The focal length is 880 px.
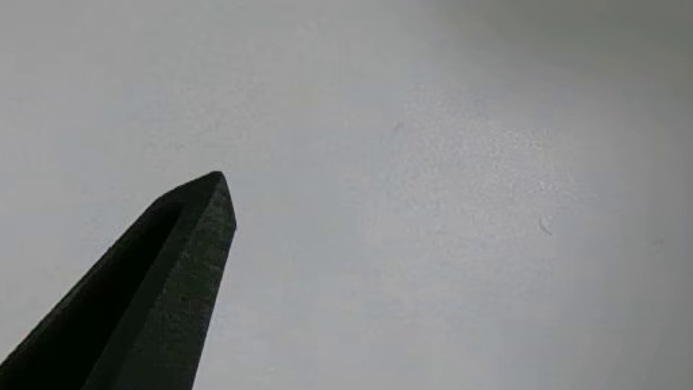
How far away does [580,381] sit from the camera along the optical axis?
22.9cm

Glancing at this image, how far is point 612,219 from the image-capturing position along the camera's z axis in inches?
8.48

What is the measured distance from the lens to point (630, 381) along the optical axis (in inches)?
8.86

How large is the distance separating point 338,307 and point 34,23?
0.10 m

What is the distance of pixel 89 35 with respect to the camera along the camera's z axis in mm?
237

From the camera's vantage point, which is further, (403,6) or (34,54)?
(34,54)

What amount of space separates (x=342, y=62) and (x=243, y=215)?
1.94 inches

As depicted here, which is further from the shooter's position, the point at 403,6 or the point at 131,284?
the point at 403,6

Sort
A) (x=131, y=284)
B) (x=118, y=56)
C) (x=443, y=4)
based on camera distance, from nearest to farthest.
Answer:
1. (x=131, y=284)
2. (x=443, y=4)
3. (x=118, y=56)

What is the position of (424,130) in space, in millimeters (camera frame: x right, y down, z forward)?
(20, -16, 222)

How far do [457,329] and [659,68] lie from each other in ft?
0.28

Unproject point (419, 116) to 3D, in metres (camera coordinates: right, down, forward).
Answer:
(0.019, -0.019, 0.221)

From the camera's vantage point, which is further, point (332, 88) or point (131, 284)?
point (332, 88)

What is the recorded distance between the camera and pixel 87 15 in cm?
23.6

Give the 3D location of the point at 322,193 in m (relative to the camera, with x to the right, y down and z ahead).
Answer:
(-0.005, 0.000, 0.233)

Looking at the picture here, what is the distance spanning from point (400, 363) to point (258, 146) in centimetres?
6.9

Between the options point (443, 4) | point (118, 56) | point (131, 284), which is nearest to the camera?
point (131, 284)

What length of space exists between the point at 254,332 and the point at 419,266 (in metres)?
0.05

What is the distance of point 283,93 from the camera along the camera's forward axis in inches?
9.00

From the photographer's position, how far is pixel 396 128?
22.4 centimetres

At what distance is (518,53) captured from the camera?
211 mm

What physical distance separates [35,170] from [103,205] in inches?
0.78

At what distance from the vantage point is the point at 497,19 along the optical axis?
0.21 m
